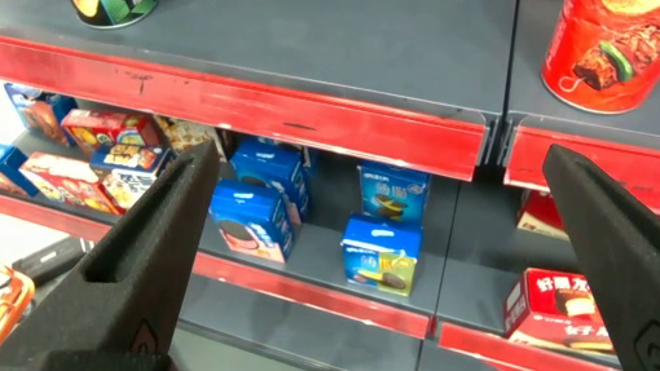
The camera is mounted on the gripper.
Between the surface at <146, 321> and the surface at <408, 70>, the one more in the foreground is the surface at <146, 321>.
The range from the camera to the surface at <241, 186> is 58.9 centimetres.
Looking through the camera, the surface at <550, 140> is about 25.8 centimetres away.
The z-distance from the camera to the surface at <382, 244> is 52.5 centimetres.
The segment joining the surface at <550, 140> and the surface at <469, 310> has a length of 41.9 centimetres.
